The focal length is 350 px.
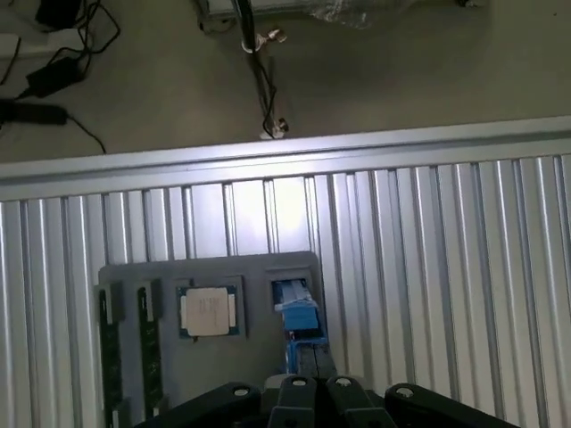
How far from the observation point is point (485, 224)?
1.097 feet

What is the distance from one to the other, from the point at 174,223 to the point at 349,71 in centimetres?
103.3

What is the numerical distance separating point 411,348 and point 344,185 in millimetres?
166

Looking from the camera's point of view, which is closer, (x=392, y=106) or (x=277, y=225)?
(x=277, y=225)

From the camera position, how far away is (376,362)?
328 millimetres

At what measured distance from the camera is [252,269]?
32.8 cm

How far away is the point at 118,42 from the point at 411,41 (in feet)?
3.304

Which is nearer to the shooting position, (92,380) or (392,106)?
(92,380)

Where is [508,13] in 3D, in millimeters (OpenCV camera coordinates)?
(770, -703, 1193)

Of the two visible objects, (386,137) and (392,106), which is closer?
(386,137)

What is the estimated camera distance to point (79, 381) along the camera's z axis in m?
0.329

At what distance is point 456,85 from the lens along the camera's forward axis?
1.174m

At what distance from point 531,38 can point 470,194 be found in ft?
4.038

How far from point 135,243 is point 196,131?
3.027ft

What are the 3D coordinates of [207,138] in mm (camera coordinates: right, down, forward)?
(-262, -269, 1185)

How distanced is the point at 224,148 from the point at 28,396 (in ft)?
0.983

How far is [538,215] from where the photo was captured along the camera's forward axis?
13.19 inches

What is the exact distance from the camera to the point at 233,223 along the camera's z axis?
1.102ft

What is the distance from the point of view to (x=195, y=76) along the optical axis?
1.195 metres

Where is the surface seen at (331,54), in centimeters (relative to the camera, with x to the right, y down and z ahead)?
(15.8, -55.4, 118.5)

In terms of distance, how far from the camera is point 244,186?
1.106 feet
